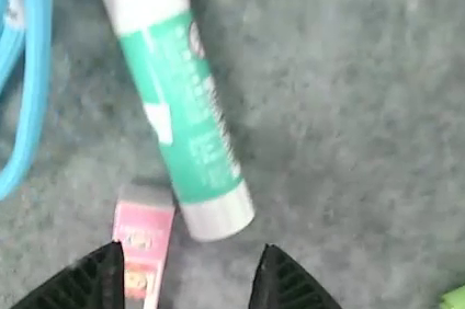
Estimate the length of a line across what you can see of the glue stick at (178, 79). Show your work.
Physical size ~ 2.0 cm
Edges: (139, 92), (209, 70)
Size in the image = sqrt((209 - 139)**2 + (92 - 70)**2) = 73 px
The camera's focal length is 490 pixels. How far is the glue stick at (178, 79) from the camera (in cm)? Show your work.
Distance from the camera = focal length * physical size / size in the image = 490 * 2.0 / 73 = 13.4 cm
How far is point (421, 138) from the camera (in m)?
0.15
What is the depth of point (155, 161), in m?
0.15
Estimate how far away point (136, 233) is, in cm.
14.9
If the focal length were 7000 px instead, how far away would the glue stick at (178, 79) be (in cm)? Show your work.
Distance from the camera = focal length * physical size / size in the image = 7000 * 2.0 / 73 = 191.8 cm
